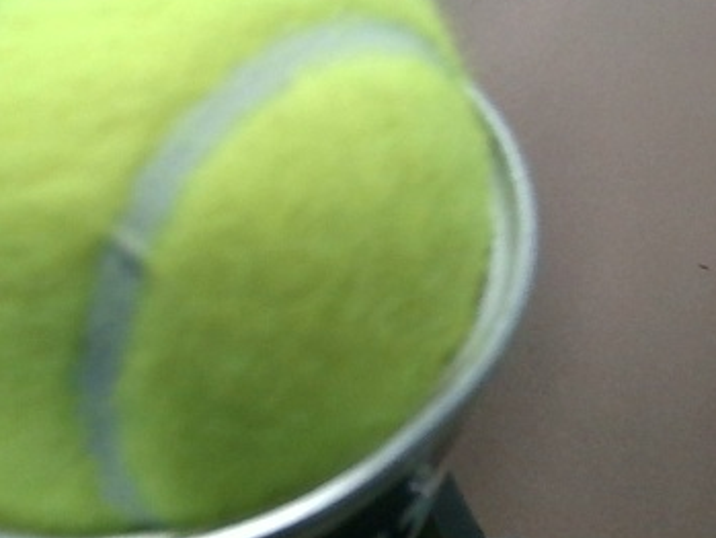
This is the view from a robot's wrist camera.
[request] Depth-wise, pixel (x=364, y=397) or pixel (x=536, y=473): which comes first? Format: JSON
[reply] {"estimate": "pixel (x=364, y=397)"}
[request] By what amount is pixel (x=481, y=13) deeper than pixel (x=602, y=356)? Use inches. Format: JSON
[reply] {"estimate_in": 4.6}
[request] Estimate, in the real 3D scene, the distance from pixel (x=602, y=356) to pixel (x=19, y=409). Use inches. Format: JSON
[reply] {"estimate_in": 10.3}
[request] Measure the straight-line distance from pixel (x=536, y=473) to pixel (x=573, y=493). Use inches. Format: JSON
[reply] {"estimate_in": 0.5}
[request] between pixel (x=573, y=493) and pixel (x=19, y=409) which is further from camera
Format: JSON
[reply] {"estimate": "pixel (x=573, y=493)"}
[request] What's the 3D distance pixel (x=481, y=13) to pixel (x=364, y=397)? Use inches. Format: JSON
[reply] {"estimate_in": 14.8}
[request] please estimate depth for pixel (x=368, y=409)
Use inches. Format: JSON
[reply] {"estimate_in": 3.6}
